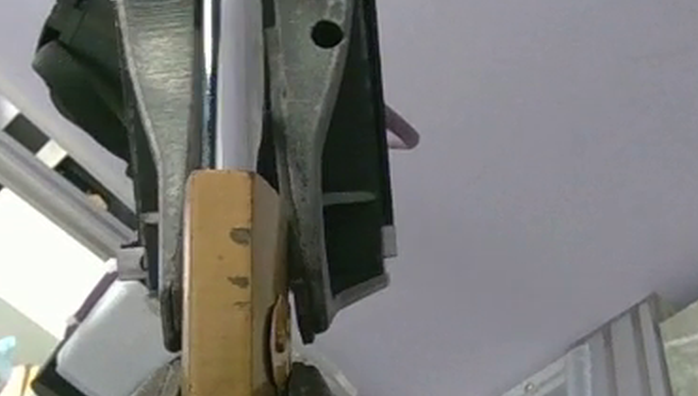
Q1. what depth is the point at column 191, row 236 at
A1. 12.2 cm

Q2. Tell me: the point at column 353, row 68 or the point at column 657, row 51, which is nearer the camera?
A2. the point at column 353, row 68

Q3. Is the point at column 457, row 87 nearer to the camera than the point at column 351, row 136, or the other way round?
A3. the point at column 351, row 136

